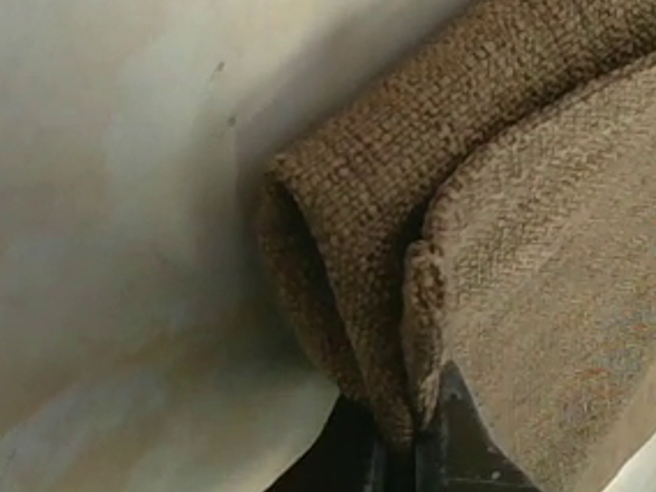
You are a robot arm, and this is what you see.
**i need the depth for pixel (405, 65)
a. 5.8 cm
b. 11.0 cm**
b.

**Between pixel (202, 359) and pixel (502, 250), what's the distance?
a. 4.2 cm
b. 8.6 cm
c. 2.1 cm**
a.

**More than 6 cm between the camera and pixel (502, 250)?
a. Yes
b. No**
a.

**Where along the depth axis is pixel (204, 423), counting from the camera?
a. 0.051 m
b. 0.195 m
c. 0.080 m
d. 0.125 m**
d.

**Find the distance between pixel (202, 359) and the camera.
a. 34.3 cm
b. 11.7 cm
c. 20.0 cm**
b.

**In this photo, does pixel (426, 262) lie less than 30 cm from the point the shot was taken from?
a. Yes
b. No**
a.

